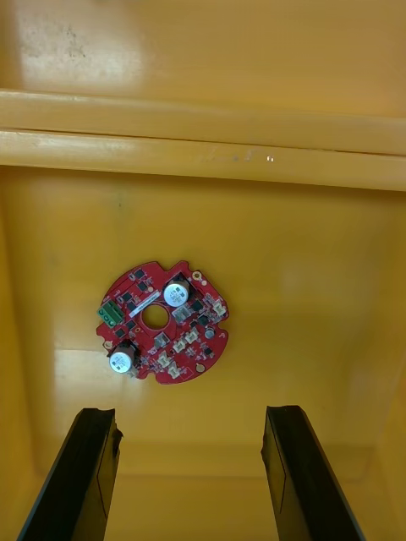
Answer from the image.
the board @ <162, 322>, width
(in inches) About 3.3 inches.
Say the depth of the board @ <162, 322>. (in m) It's about 0.241 metres away.
